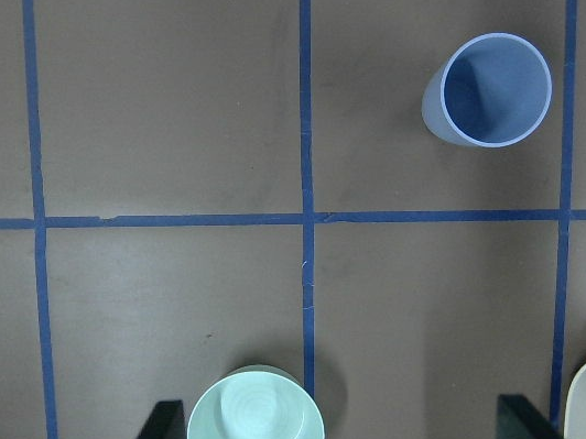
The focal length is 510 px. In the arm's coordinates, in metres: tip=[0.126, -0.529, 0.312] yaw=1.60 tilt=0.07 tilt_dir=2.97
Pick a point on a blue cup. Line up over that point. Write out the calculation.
Blue cup: pixel (487, 98)
Where the gripper would land: (309, 273)
Offset right in the picture ≈ 0.155 m
Offset up in the picture ≈ 0.152 m
Picture right, in the arm's axes = (cos(yaw), sin(yaw)) = (cos(1.60), sin(1.60)) = (-0.029, 1.000)
Picture up, in the arm's axes = (-sin(yaw), cos(yaw)) = (-1.000, -0.029)
Move = offset right × picture right + offset up × picture up = 0.155 × (-0.029, 1.000) + 0.152 × (-1.000, -0.029) = (-0.156, 0.151) m
New position = tip + move = (0.126, -0.529) + (-0.156, 0.151) = (-0.030, -0.378) m
Distance to move = √((-0.156)² + 0.151²) = 0.217 m
Lined up to begin with (within 0.02 m)? 0.217 ≥ 0.02, so no
